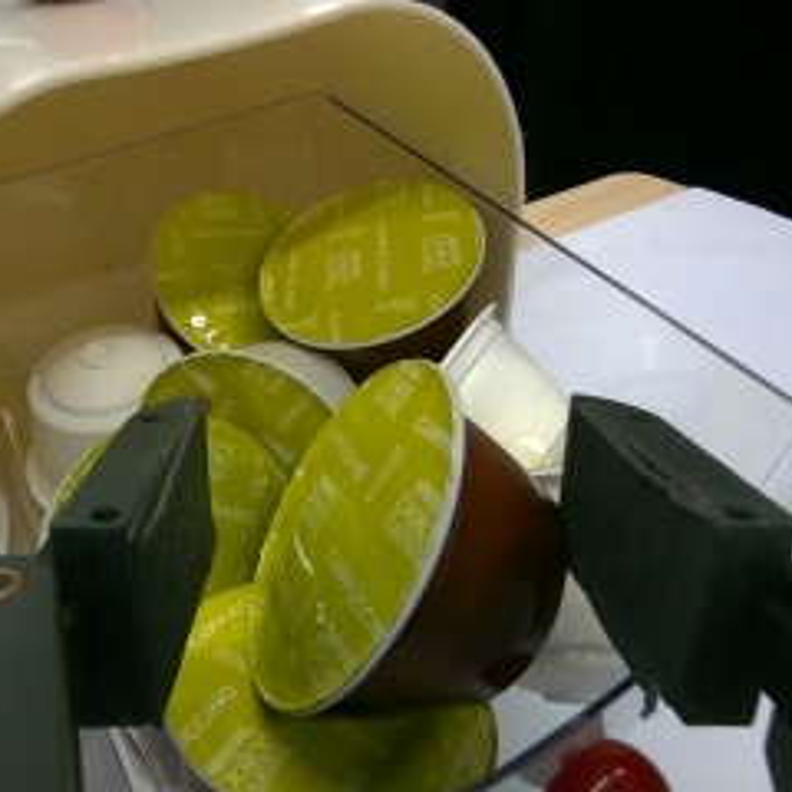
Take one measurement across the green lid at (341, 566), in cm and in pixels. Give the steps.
Physical size ≈ 4.4 cm
Opposite edges: (275, 700), (437, 375)
Apparent size = sqrt((437 - 275)^2 + (700 - 375)^2) = 363 px
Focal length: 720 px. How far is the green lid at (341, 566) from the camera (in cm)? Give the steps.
Depth = focal length * physical size / apparent size = 720 * 4.4 / 363 = 8.7 cm
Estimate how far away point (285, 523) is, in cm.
9.8
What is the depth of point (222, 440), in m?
0.139
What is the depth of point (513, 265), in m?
0.161
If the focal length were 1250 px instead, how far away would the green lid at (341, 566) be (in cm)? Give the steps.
Depth = focal length * physical size / apparent size = 1250 * 4.4 / 363 = 15.2 cm
